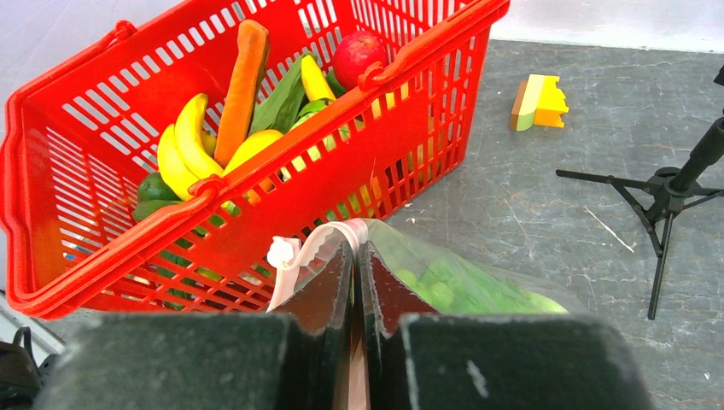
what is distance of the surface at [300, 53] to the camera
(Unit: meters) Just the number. 0.547
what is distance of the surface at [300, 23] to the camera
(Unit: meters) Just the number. 0.520
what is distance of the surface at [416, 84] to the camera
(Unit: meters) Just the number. 0.317
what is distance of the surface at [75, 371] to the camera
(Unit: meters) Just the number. 0.031
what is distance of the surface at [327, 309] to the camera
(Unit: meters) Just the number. 0.080
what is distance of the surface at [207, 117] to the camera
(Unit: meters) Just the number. 0.514
